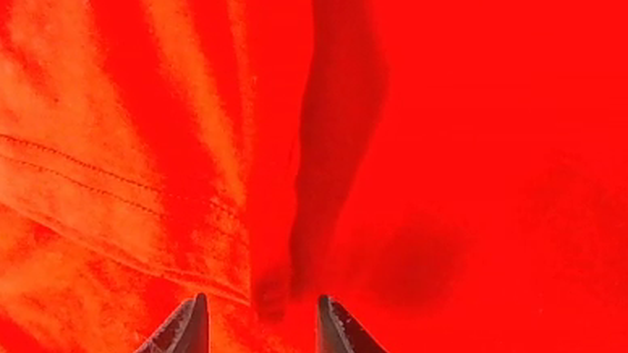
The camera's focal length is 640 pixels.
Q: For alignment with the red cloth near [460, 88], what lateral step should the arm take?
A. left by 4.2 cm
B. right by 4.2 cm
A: B.
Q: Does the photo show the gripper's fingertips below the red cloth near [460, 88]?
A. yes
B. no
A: A.
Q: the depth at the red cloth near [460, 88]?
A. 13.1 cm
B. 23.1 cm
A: A.
